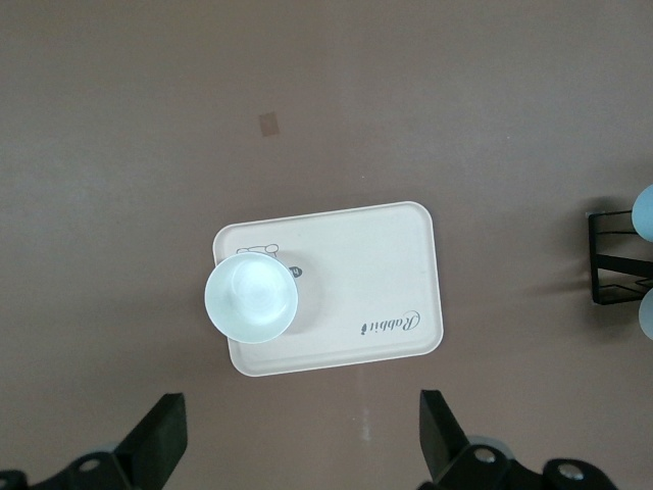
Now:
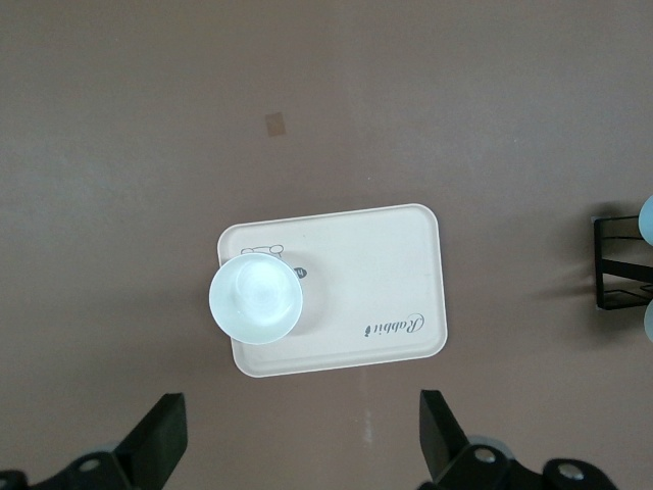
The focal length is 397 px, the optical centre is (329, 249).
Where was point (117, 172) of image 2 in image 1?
[113, 173]
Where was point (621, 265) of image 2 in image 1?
[616, 260]
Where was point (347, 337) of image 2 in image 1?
[343, 335]
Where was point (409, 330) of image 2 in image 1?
[405, 327]
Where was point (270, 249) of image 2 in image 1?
[266, 249]
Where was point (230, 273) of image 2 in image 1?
[225, 272]
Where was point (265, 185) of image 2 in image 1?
[260, 185]
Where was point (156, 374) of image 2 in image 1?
[154, 374]
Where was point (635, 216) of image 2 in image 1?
[628, 211]
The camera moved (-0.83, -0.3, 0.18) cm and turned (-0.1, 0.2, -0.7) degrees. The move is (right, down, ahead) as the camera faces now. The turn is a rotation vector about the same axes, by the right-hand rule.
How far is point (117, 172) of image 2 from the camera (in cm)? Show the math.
In image 1: (113, 173)
Lens distortion: small
Without the rotation = (113, 173) rotated by (0.1, -0.2, 0.7) degrees = (112, 169)
Disparity in x = 112 - 117 = -5 px, too small to triangulate
Estimated depth ≈ 53.8 cm
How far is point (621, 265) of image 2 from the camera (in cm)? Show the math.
In image 1: (616, 260)
Lens distortion: small
Without the rotation = (616, 260) rotated by (0.1, -0.2, 0.7) degrees = (614, 263)
Disparity in x = 614 - 621 = -7 px, too small to triangulate
Estimated depth ≈ 51.1 cm
